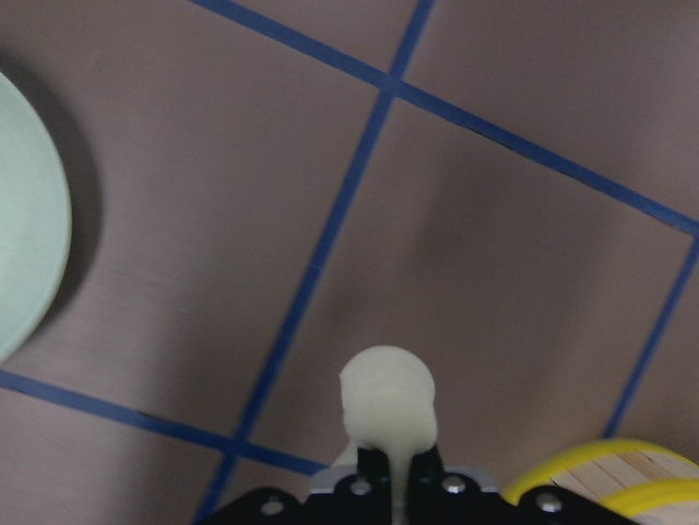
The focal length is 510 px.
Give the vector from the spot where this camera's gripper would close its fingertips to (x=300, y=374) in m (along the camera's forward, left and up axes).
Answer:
(0.152, 0.044, -0.010)

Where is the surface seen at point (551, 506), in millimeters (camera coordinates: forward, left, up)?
(103, -41, -49)

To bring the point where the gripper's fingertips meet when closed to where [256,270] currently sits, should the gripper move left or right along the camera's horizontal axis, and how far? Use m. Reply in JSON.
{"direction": "left", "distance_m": 0.069}

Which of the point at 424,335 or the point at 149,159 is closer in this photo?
the point at 149,159

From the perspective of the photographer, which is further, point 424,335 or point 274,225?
point 424,335

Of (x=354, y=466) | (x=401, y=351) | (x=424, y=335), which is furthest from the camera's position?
(x=424, y=335)

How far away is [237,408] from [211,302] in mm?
67

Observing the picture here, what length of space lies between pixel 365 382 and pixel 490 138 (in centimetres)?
21.5

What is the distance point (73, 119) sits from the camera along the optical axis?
0.902 ft

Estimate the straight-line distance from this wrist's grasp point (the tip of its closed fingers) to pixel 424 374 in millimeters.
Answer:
26

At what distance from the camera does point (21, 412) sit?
0.286 m

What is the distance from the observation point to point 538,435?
1.134 ft

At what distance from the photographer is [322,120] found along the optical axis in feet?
0.976

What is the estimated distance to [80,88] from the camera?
0.898 feet

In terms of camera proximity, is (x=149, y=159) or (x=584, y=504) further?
(x=149, y=159)

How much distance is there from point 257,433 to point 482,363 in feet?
0.492

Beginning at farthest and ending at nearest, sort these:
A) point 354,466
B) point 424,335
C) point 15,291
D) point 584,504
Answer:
point 424,335 → point 15,291 → point 354,466 → point 584,504

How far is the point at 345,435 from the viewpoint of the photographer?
321mm

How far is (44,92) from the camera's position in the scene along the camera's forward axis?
0.271 m

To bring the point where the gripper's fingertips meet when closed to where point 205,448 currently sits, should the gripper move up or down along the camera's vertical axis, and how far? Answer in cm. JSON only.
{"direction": "down", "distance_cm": 5.4}

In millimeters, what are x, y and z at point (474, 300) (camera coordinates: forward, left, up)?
(326, -79, -23)

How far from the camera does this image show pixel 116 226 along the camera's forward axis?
0.284 meters

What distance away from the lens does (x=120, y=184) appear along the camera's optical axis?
0.282 metres

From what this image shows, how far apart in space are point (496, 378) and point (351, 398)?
0.683ft

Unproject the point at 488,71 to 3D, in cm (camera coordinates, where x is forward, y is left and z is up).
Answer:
(31.1, -8.4, 11.8)

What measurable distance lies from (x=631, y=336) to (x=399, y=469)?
0.929ft

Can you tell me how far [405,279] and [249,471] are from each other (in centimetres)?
15.3
